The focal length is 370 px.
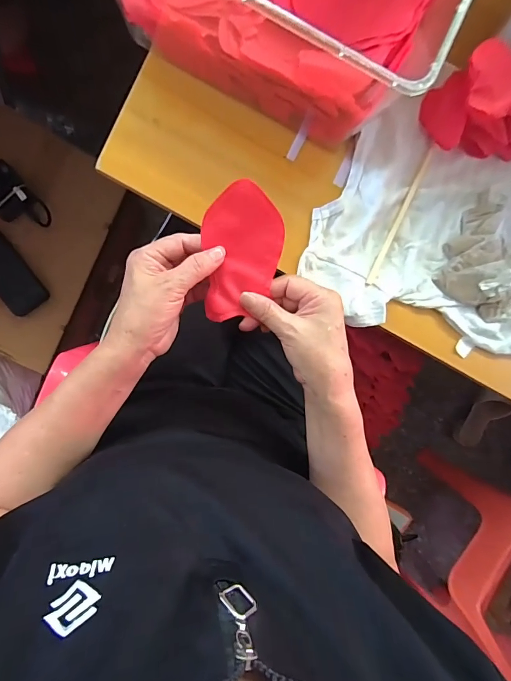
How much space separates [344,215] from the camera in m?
0.436

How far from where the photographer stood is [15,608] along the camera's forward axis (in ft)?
0.507

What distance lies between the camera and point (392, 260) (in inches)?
17.82

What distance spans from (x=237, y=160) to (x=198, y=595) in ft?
1.374

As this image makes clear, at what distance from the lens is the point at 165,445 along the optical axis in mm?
276

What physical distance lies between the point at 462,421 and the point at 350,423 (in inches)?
33.13

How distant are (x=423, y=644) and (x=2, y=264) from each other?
79.3 cm

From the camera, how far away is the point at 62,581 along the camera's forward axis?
0.172 meters

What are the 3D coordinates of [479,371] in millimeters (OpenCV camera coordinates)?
(279, 42, 482)

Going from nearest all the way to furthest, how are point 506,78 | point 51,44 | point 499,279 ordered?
point 506,78 < point 499,279 < point 51,44

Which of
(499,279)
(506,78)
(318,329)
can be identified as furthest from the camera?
(499,279)

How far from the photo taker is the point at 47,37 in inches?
34.57

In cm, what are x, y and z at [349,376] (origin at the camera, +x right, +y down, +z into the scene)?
(8.3, 3.4, 33.5)

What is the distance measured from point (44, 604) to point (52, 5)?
1147 millimetres

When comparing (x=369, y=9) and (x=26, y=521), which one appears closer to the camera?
(x=26, y=521)

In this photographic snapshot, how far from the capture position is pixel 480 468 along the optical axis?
3.639 feet

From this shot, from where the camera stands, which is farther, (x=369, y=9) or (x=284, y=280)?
(x=369, y=9)

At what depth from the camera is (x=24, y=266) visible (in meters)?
0.672

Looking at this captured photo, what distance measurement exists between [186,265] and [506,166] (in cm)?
42.0

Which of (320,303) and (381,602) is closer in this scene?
(381,602)

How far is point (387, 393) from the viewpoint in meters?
0.884

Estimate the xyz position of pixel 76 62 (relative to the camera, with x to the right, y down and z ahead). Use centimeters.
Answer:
(-42.2, -64.7, 88.2)

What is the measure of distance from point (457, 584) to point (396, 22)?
35.53 inches
